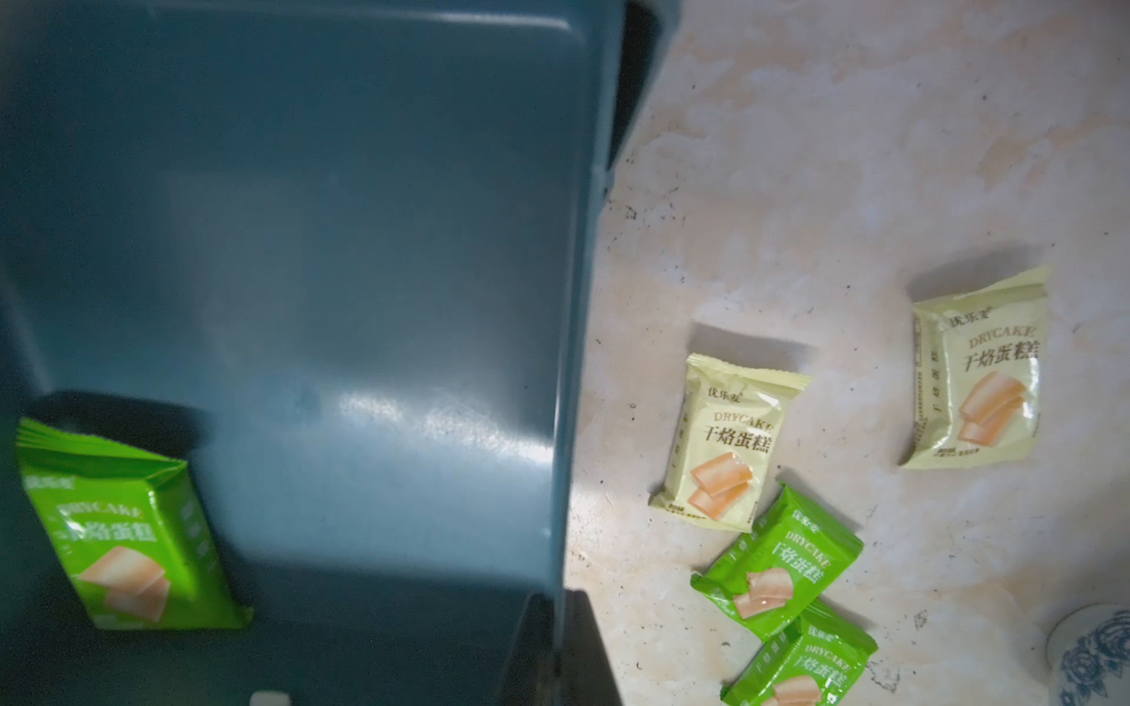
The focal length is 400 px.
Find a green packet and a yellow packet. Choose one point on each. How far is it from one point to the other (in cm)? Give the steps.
Green packet: at (112, 496), depth ~ 12.6 cm
Yellow packet: at (735, 400), depth ~ 18.3 cm
Difference across the image ~ 22.6 cm
Depth difference = 18.3 - 12.6 = 5.7 cm
Straight-line distance = sqrt(difference across the image**2 + depth difference**2) = sqrt(22.6**2 + 5.7**2) = 23.3 cm
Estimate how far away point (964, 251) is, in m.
0.175
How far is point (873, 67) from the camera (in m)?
0.162
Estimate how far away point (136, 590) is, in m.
0.138
